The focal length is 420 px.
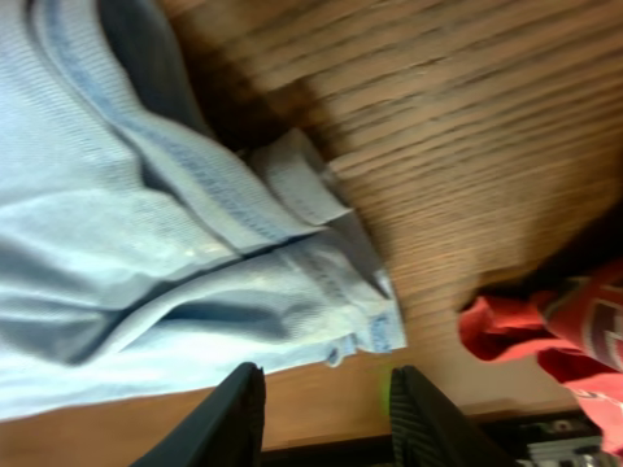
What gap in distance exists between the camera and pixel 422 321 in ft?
0.655

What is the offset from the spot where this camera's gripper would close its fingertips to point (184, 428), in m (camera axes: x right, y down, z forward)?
(-0.022, -0.005, -0.030)

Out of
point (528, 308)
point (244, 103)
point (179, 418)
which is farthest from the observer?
point (179, 418)

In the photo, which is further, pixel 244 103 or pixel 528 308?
pixel 528 308

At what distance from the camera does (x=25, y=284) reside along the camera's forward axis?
14.7 centimetres

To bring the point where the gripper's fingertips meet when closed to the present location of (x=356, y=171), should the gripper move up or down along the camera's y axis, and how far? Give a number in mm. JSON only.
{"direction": "up", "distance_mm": 53}

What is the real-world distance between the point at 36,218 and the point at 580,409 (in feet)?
1.136

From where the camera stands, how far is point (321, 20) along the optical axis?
9.5 centimetres

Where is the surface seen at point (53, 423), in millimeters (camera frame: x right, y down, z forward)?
(-196, 145, 325)

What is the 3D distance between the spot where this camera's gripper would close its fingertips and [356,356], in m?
0.139

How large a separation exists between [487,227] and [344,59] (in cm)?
8.2

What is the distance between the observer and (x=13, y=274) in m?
0.146

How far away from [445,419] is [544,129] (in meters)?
0.089

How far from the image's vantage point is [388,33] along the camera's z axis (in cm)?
9.7

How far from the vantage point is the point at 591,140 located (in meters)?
0.118

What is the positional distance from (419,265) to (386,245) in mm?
19

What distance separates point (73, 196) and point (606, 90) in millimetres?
150

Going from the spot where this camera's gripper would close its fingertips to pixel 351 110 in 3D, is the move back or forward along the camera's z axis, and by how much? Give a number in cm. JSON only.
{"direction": "forward", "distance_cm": 1.8}

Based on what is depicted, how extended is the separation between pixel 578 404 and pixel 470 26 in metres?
0.296

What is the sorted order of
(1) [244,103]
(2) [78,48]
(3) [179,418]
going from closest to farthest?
(2) [78,48]
(1) [244,103]
(3) [179,418]

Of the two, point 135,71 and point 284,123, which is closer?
point 135,71

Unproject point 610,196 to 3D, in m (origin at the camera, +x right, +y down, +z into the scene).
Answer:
(0.099, -0.012, 0.135)

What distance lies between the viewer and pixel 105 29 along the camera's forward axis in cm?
9.0

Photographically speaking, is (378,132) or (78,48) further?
(378,132)

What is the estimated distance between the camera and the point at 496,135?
0.118 m

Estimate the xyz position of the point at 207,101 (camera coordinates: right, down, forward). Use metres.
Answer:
(-0.027, -0.035, 0.112)

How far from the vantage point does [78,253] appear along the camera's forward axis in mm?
141
